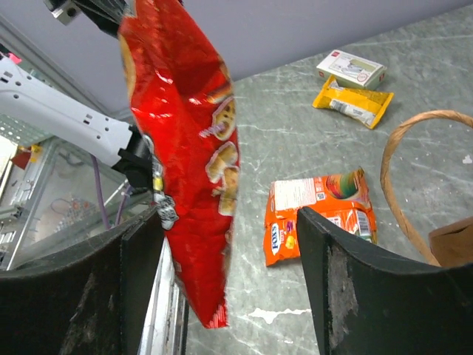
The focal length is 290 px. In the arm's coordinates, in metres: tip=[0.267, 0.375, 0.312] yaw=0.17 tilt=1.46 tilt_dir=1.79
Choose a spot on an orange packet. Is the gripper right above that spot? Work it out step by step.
Orange packet: pixel (338, 196)
Spot straight below the gripper: (236, 208)
Offset right in the picture ≈ 0.045 m
Offset up in the picture ≈ 0.133 m
Picture right, in the arm's axes = (cos(yaw), sin(yaw)) = (cos(0.17), sin(0.17)) = (0.986, 0.169)
Picture up, in the arm's axes = (-sin(yaw), cos(yaw)) = (-0.169, 0.986)
Move = offset right × picture right + offset up × picture up = 0.045 × (0.986, 0.169) + 0.133 × (-0.169, 0.986) = (0.022, 0.139) m
Goal = tip + move = (0.267, 0.375) + (0.022, 0.139) = (0.289, 0.514) m
Distance to move = √(0.022² + 0.139²) = 0.141 m
Lined up (within 0.02 m)? 0.141 ≥ 0.02, so no
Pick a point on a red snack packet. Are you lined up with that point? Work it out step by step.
Red snack packet: pixel (178, 77)
Spot straight below the gripper: (236, 208)
Offset right in the picture ≈ 0.005 m, ignoring height (the point only appears left of the landing spot because of the viewpoint)
Offset up in the picture ≈ 0.022 m
Picture right, in the arm's axes = (cos(yaw), sin(yaw)) = (cos(0.17), sin(0.17)) = (0.986, 0.169)
Picture up, in the arm's axes = (-sin(yaw), cos(yaw)) = (-0.169, 0.986)
Move = offset right × picture right + offset up × picture up = 0.005 × (0.986, 0.169) + 0.022 × (-0.169, 0.986) = (0.001, 0.023) m
Goal = tip + move = (0.267, 0.375) + (0.001, 0.023) = (0.268, 0.398) m
Distance to move = √(0.001² + 0.023²) = 0.023 m
Lined up (within 0.02 m)? 0.023 ≥ 0.02, so no
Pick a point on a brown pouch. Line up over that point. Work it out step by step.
Brown pouch: pixel (451, 240)
Spot straight below the gripper: (236, 208)
Offset right in the picture ≈ 0.112 m
Offset up in the picture ≈ -0.001 m
Picture right, in the arm's axes = (cos(yaw), sin(yaw)) = (cos(0.17), sin(0.17)) = (0.986, 0.169)
Picture up, in the arm's axes = (-sin(yaw), cos(yaw)) = (-0.169, 0.986)
Move = offset right × picture right + offset up × picture up = 0.112 × (0.986, 0.169) + (-0.001) × (-0.169, 0.986) = (0.111, 0.018) m
Goal = tip + move = (0.267, 0.375) + (0.111, 0.018) = (0.378, 0.393) m
Distance to move = √(0.111² + 0.018²) = 0.112 m
Lined up before the move (within 0.02 m)? 0.112 ≥ 0.02, so no
